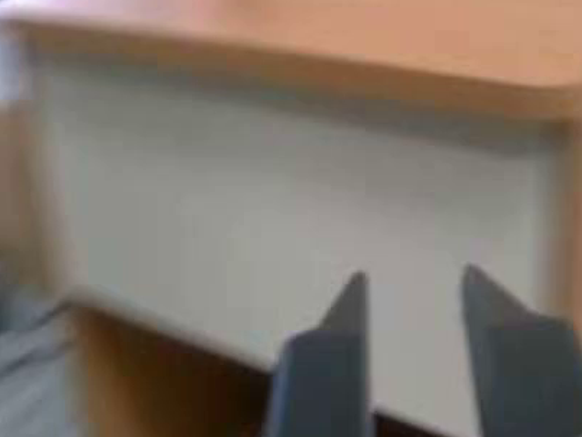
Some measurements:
(1) What is the distance between the spot at pixel (217, 299) and the spot at pixel (454, 153), measured point to point? Give it in centimeters. A rough figure will do.
Solution: 22 cm
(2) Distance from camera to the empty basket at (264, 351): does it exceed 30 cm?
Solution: I can't find the empty basket in this picture.
(3) How much distance lies between the spot at pixel (194, 6) and the spot at pixel (267, 254), point to point? Give it in centimeters. A rough figure will do.
Solution: 13 cm
(4) How far is the can at (339, 137) from me, looking through this camera? Give it in centimeters. A rough figure will do.
Solution: I can't find the can in this picture.
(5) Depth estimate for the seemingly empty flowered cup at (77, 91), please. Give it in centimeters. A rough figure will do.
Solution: I'd need a view that shows the seemingly empty flowered cup, and this one doesn't.
